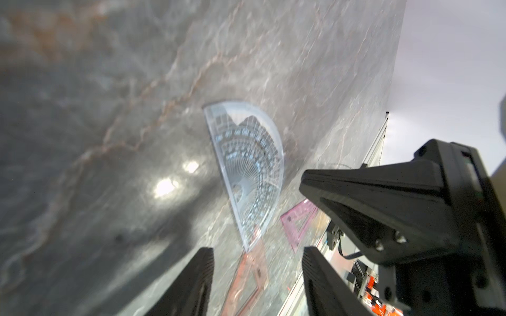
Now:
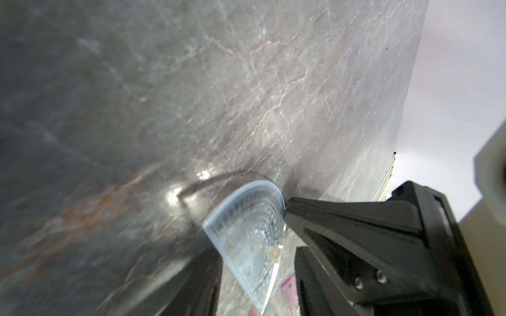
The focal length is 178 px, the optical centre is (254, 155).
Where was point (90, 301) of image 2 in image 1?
[64, 150]
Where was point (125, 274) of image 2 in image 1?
[102, 133]
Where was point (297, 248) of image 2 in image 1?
on the gripper
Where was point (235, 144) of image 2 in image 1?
[216, 18]
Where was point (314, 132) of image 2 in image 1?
[304, 45]
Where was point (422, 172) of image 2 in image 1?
[415, 127]
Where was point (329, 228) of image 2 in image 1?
moved
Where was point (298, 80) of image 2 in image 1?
out of view
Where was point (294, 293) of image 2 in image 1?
[294, 231]
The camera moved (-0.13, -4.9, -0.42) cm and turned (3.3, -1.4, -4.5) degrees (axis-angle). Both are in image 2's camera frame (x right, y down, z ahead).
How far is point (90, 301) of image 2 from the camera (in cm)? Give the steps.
Match in image 1: (64, 150)
Lens distortion: small, but non-square pixels can throw off triangulation
Depth ~ 6.0 cm
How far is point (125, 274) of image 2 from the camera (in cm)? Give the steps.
Match in image 1: (102, 133)
Lens distortion: small, but non-square pixels can throw off triangulation
Depth ~ 6.6 cm
